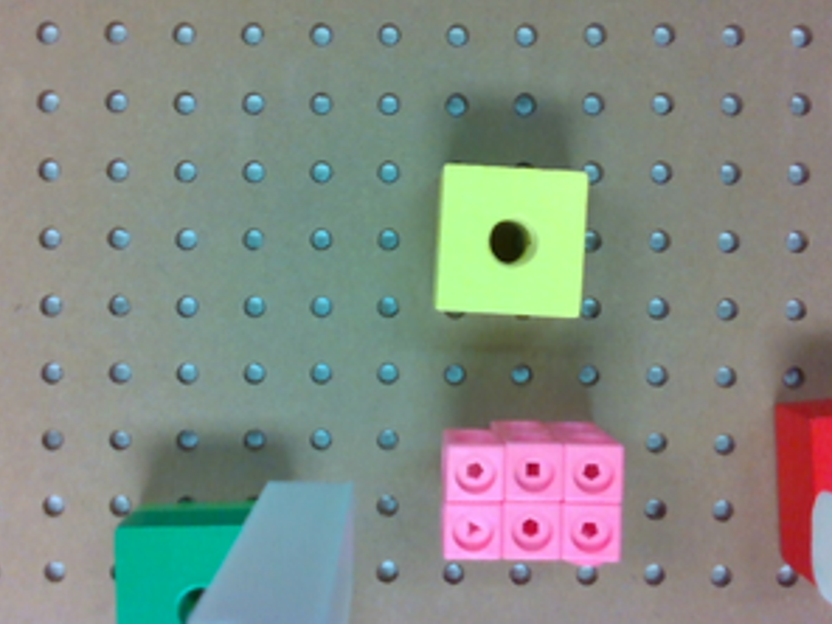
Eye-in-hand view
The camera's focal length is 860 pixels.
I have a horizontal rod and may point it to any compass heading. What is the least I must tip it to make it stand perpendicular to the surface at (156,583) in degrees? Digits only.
88

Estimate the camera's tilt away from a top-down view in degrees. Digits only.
4

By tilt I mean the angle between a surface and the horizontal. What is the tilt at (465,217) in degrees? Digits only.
2

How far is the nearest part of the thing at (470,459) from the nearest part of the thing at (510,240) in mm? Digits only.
40

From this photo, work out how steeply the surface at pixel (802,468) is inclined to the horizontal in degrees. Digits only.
89

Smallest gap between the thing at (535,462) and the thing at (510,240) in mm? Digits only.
40

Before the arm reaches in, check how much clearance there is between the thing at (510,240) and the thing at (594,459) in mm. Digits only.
41

